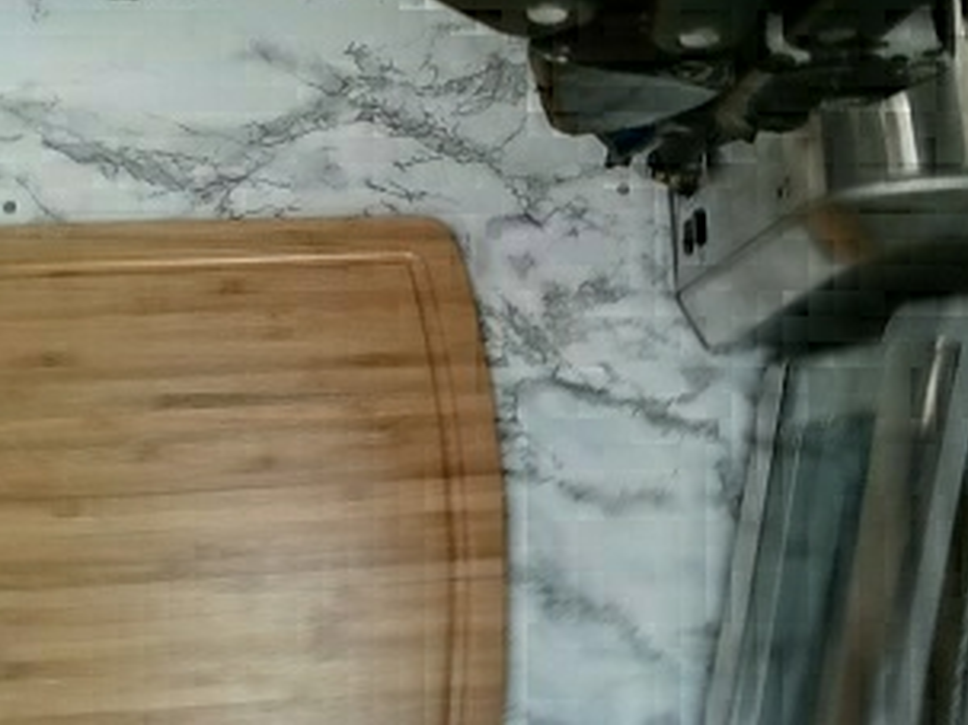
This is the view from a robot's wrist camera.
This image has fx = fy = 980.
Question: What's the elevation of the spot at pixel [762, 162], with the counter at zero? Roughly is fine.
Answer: approximately 13 cm

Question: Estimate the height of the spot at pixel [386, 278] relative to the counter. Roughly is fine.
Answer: approximately 2 cm

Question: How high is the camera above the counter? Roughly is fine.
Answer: approximately 47 cm

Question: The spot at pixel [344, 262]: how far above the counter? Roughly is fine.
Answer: approximately 2 cm

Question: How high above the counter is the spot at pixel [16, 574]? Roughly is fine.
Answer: approximately 2 cm

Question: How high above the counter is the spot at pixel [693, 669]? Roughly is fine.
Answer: approximately 0 cm

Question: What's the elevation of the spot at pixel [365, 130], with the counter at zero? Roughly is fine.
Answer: approximately 0 cm

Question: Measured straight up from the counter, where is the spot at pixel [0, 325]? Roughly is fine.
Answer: approximately 2 cm

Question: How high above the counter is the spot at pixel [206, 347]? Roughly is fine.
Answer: approximately 2 cm

